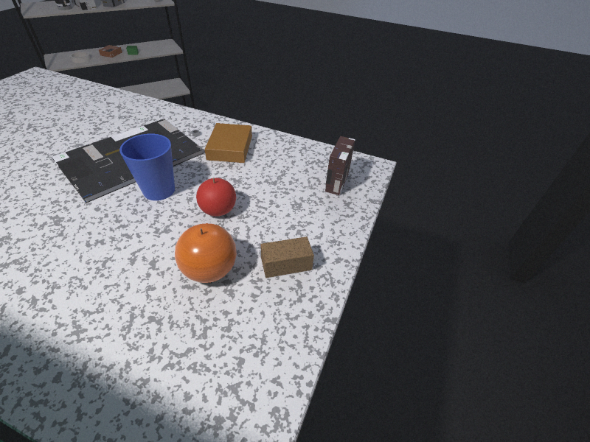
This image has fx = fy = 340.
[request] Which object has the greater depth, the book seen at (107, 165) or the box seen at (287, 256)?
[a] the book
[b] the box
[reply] [a] the book
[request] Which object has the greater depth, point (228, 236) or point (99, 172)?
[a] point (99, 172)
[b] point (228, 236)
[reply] [a] point (99, 172)
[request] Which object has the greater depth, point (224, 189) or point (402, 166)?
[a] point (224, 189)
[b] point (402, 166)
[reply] [b] point (402, 166)
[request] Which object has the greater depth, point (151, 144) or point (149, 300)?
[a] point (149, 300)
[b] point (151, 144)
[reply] [b] point (151, 144)
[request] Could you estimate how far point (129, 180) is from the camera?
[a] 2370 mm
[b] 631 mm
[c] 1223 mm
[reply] [b] 631 mm
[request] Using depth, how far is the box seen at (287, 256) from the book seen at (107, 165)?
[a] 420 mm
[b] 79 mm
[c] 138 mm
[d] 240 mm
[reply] [a] 420 mm
